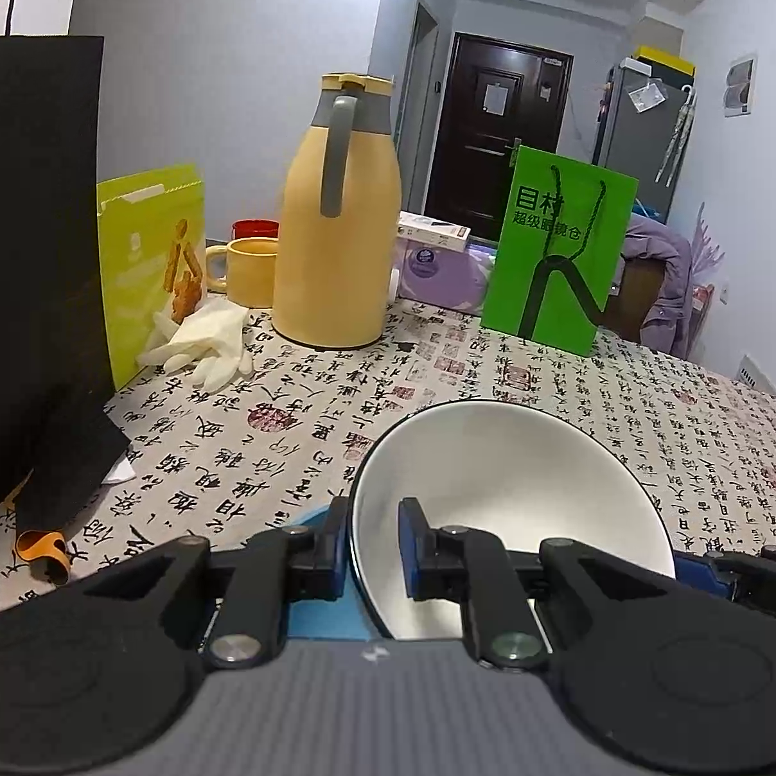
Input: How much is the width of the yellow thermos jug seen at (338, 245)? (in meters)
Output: Somewhere near 0.134 meters.
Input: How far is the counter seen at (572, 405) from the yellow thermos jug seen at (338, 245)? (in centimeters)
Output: Close to 32.6 centimeters.
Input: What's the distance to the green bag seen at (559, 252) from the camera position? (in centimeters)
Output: It's about 62.0 centimeters away.
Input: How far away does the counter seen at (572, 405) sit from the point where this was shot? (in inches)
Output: Depth: 21.2 inches.
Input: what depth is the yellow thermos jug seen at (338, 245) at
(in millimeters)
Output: The camera is 502 millimeters from the yellow thermos jug seen at (338, 245).
